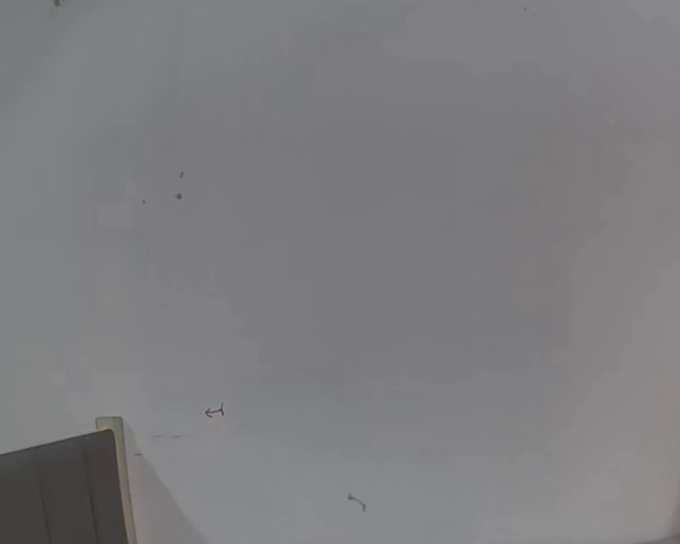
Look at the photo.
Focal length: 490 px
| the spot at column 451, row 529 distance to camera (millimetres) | 1011 |
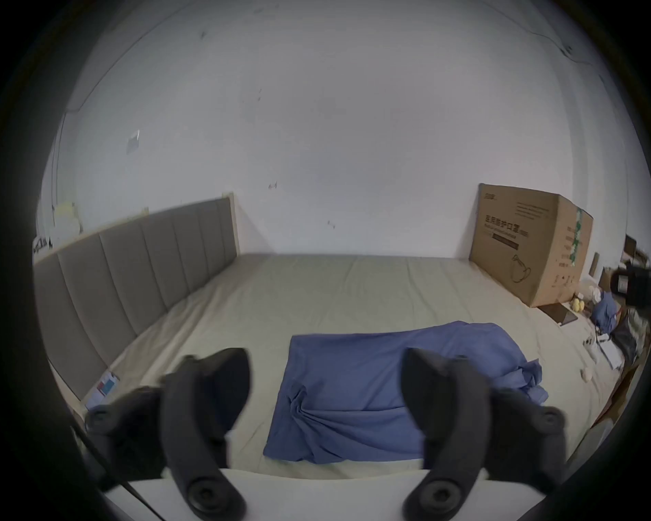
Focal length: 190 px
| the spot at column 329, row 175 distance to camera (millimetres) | 987 |
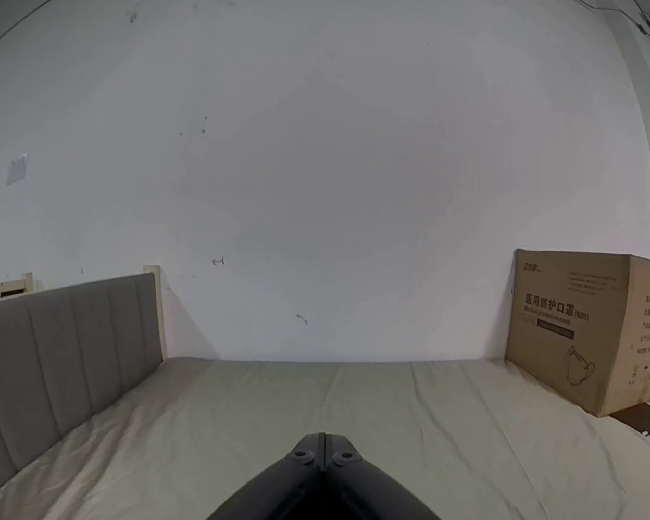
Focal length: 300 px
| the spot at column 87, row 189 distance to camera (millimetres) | 1081 |
